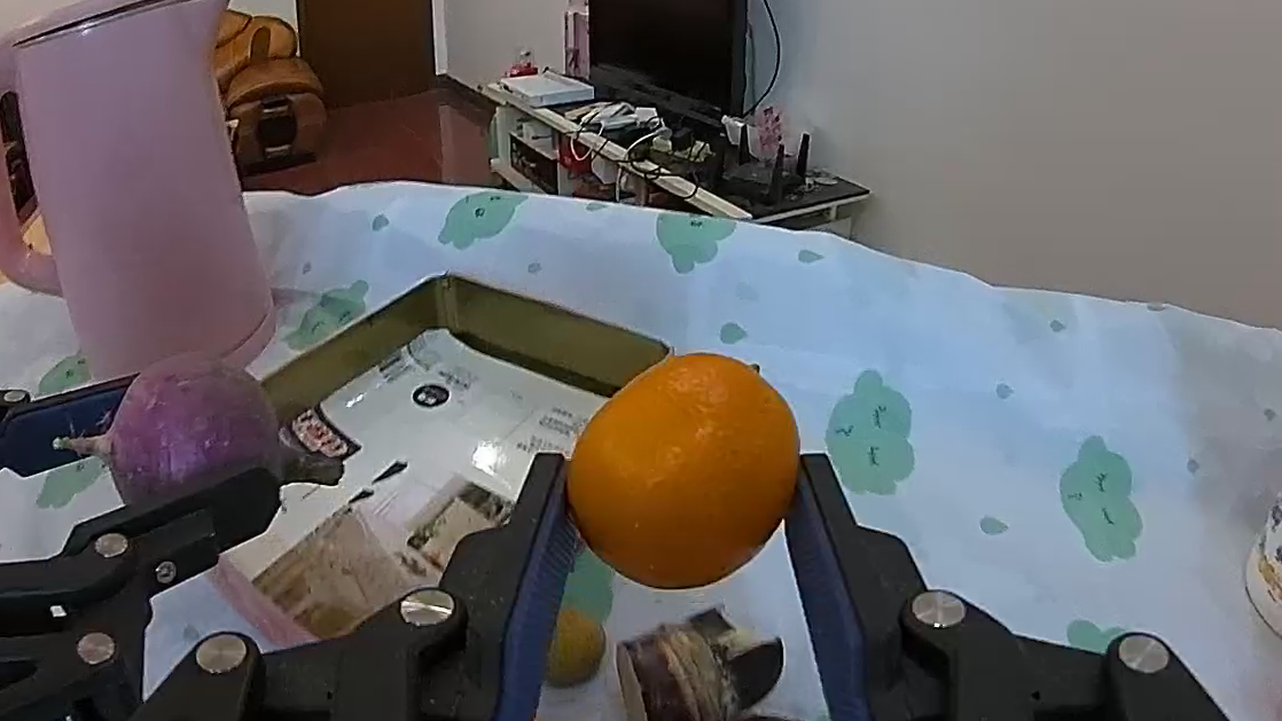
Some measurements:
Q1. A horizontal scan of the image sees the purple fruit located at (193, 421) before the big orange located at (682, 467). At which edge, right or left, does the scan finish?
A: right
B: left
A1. A

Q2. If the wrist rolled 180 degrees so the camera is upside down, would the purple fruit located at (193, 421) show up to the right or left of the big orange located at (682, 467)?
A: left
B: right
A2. B

